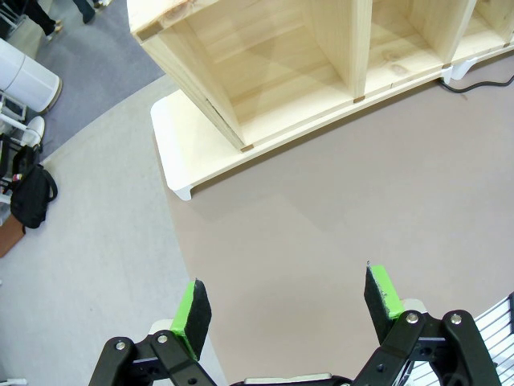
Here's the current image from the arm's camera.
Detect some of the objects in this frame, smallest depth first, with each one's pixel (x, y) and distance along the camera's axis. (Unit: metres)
- wooden shelf unit: [261, 71], 0.458 m
- black backpack: [30, 197], 1.586 m
- brown cardboard box: [12, 231], 1.704 m

